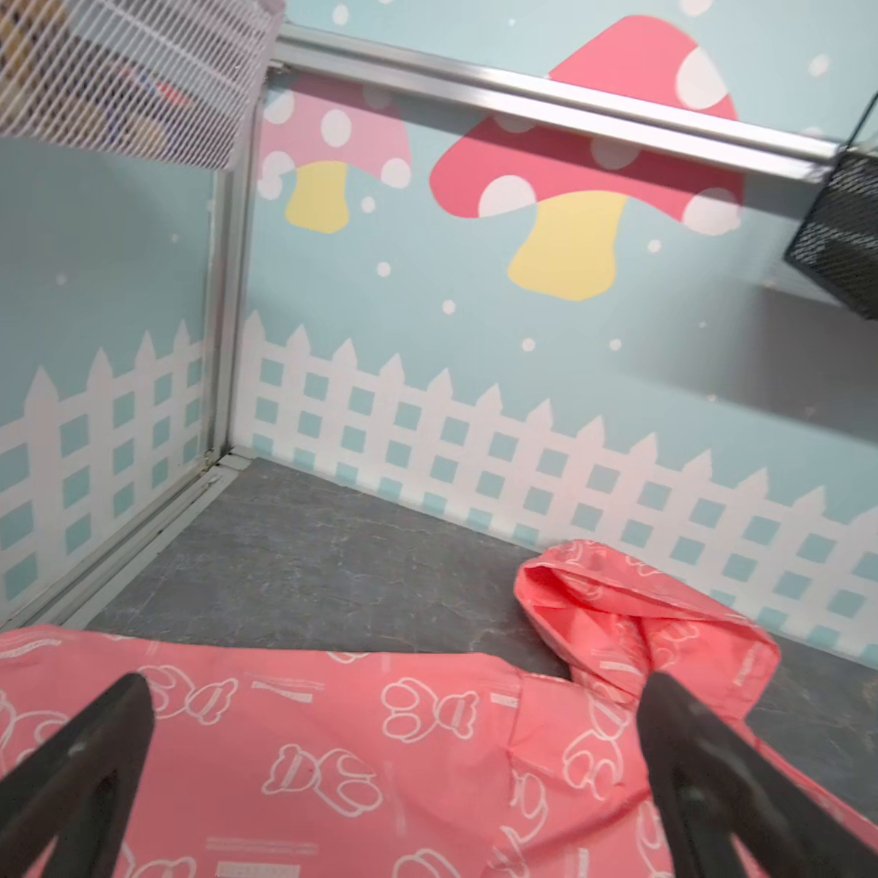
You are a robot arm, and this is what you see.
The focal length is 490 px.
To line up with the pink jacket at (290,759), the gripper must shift left.
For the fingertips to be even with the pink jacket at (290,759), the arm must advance 4.9 inches.
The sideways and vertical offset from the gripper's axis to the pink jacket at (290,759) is 2.4 inches to the left and 8.8 inches down.
